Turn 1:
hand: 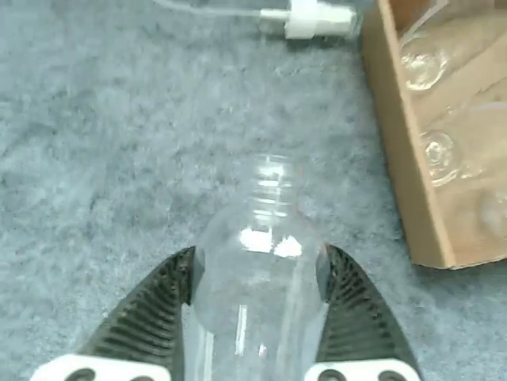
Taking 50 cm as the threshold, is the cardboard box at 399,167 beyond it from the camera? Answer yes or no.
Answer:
No
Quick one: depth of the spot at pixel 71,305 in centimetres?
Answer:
About 21.4 cm
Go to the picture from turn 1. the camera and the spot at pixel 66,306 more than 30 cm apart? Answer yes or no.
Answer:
No
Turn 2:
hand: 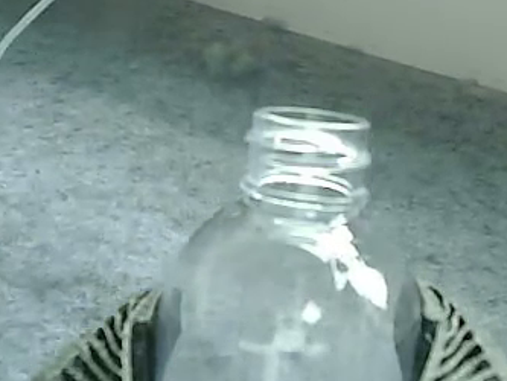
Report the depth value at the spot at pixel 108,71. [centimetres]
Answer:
About 44.3 cm
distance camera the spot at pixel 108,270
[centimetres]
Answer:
About 29.8 cm
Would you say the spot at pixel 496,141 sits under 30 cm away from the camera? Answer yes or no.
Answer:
No
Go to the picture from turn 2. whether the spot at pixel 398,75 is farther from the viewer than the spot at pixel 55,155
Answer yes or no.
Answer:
Yes
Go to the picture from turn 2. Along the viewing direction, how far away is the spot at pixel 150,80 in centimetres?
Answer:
About 43.7 cm
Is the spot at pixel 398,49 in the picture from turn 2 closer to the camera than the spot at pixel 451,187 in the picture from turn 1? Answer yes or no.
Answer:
No
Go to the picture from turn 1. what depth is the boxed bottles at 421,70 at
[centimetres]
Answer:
About 23.1 cm
